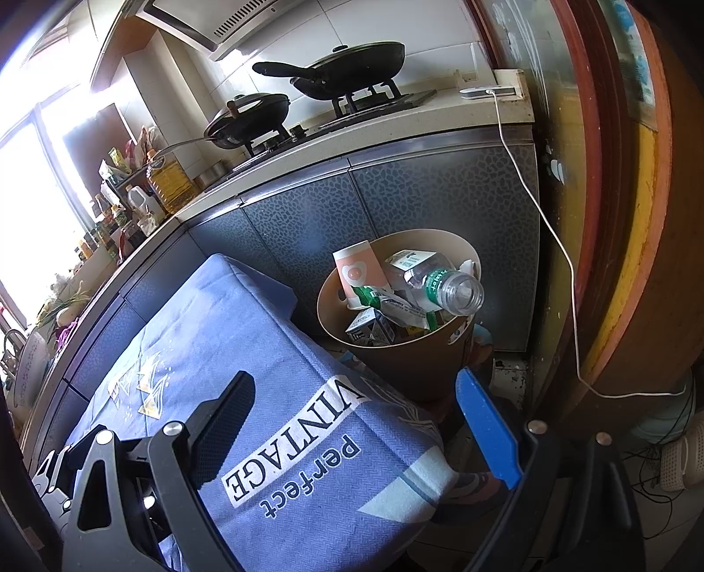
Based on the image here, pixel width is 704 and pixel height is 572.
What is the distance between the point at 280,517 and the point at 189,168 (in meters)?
1.465

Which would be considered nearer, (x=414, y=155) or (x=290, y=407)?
(x=290, y=407)

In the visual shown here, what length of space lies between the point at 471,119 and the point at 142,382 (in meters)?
0.679

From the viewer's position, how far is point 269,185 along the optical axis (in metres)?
0.615

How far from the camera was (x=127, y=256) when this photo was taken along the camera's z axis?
3.090ft

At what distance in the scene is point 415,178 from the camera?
0.473 metres

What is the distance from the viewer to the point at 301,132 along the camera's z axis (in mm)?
603

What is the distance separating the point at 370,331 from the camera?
0.323m

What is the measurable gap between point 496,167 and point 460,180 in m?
0.076

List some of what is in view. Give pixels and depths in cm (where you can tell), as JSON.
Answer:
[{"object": "blue tablecloth", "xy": [273, 396], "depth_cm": 23.5}, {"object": "brown waste bin", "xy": [418, 365], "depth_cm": 28.8}, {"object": "white cable", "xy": [550, 229]}, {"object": "pink paper cup", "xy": [356, 273], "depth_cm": 35.8}, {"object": "clear plastic bottle", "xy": [445, 286]}]

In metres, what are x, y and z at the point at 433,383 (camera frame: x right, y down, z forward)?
(0.105, 0.111, 0.335)

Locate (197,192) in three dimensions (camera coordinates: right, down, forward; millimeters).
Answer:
(-759, -521, 1073)

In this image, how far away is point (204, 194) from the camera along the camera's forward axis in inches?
30.87

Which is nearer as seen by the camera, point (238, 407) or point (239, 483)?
point (238, 407)

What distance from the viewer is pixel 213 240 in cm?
88.9

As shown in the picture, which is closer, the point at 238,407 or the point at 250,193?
the point at 238,407

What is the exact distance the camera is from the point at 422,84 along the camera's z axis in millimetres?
674

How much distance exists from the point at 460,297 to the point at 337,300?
196 millimetres
